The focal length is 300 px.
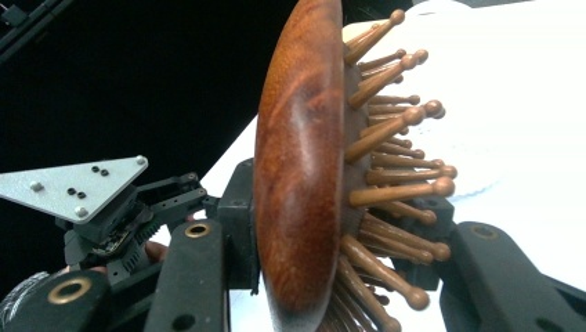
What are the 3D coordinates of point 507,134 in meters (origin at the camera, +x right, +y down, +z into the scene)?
(0.203, -0.029, 0.281)

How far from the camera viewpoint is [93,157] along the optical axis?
1065mm

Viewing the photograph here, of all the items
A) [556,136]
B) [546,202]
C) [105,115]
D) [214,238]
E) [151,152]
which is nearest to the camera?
[214,238]

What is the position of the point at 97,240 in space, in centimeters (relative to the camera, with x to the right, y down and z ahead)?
(-14.1, 5.4, 21.6)

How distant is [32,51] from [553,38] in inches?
46.90

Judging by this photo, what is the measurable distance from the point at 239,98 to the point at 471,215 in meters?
1.180

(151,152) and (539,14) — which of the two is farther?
(151,152)

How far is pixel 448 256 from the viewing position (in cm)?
7.4

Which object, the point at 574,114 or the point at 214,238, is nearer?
the point at 214,238

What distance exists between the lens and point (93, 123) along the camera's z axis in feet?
3.395

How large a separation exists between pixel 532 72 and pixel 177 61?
1.106m

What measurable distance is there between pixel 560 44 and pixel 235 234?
1.303 ft

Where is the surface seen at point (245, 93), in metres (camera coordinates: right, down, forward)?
(-0.208, -0.319, 1.330)

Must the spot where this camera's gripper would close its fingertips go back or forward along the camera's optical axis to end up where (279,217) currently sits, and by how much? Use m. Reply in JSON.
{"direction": "back", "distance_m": 0.052}

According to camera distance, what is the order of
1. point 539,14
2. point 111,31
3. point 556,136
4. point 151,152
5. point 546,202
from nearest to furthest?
point 546,202
point 556,136
point 539,14
point 111,31
point 151,152

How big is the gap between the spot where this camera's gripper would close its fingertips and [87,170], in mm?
182

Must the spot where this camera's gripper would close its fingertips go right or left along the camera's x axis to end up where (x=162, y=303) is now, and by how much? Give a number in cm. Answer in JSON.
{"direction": "left", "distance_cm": 3.2}

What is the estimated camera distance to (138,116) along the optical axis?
111.4 centimetres

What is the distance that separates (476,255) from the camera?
2.57 inches

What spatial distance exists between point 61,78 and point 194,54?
437 millimetres

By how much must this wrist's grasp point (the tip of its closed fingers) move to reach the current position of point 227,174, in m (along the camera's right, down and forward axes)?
(-0.120, 0.009, 0.401)

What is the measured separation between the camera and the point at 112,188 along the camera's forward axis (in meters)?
0.213

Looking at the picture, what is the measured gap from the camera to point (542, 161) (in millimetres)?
251

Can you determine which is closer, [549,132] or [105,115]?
[549,132]

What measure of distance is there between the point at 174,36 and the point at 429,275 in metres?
1.222

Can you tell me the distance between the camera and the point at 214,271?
2.40 inches

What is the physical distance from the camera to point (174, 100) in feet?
3.826
